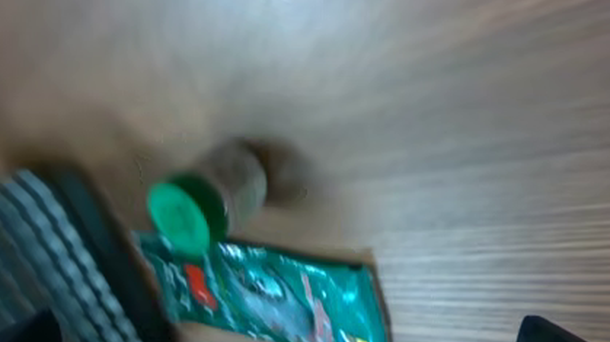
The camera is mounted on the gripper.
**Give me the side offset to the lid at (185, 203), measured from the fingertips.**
Close to 78 mm left.

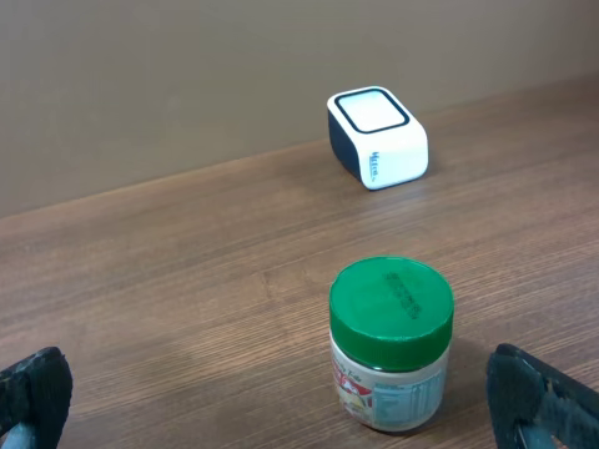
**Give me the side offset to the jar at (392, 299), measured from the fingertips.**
Close to 59 mm right.

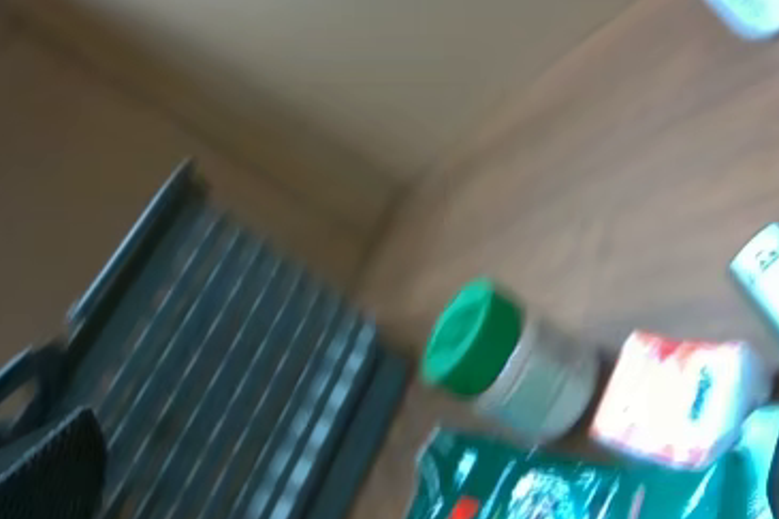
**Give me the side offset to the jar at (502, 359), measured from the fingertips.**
Close to 33 mm right.

